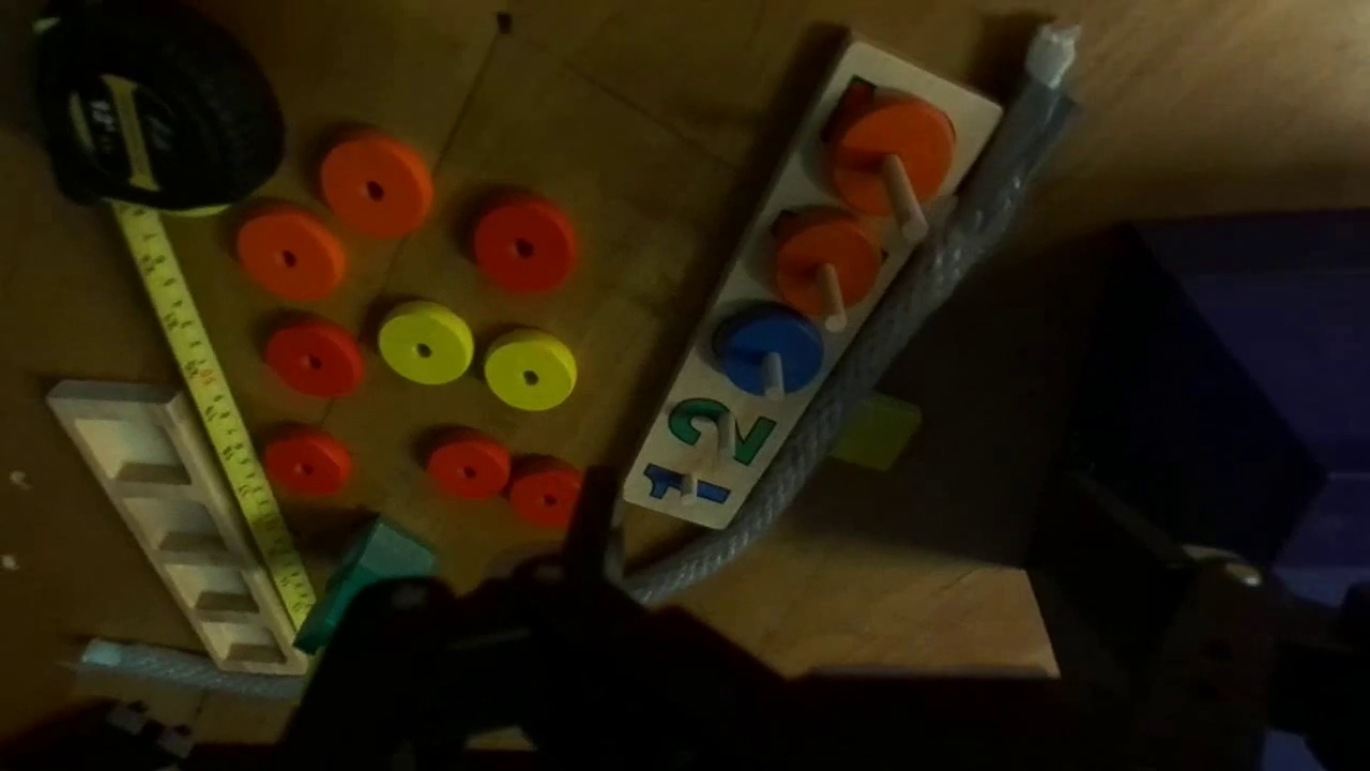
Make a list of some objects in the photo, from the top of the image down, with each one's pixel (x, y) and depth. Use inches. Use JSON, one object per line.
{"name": "black tape measure", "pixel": [150, 103], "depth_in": 9.0}
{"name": "gray rope", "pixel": [1040, 111], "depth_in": 9.1}
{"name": "orange ring", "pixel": [914, 130], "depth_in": 9.1}
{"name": "wooden number peg board", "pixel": [884, 138], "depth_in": 9.2}
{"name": "orange ring", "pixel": [376, 183], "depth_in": 10.8}
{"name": "orange ring", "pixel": [807, 240], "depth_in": 10.1}
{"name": "orange ring", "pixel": [523, 242], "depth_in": 11.3}
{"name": "orange ring", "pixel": [289, 252], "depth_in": 11.6}
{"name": "yellow block", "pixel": [425, 343], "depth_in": 12.5}
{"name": "blue ring", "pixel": [742, 343], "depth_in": 11.2}
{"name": "orange ring", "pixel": [319, 358], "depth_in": 12.9}
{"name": "yellow block", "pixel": [527, 369], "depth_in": 12.5}
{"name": "purple box", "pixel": [1226, 387], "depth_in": 8.4}
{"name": "green block", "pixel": [877, 433], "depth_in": 12.8}
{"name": "orange ring", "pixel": [300, 462], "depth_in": 14.3}
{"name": "orange ring", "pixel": [469, 464], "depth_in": 14.1}
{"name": "orange ring", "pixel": [545, 492], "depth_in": 14.4}
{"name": "gray rope", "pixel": [141, 661], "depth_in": 19.1}

